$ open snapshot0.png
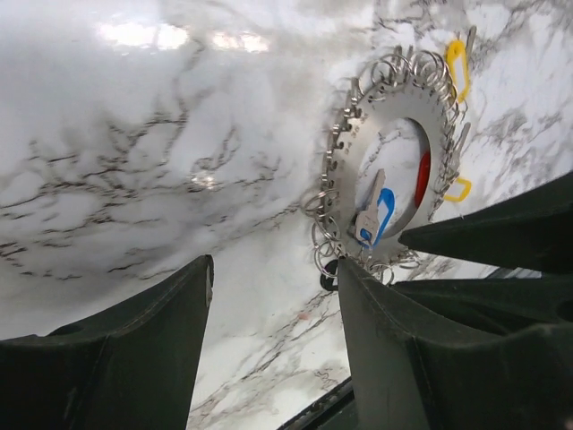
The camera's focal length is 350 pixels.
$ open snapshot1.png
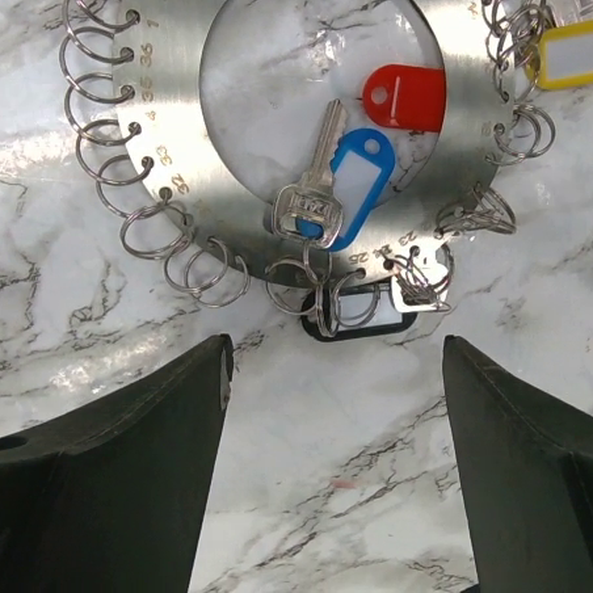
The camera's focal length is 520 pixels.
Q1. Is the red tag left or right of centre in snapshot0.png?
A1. Right.

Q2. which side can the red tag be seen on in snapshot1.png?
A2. Right.

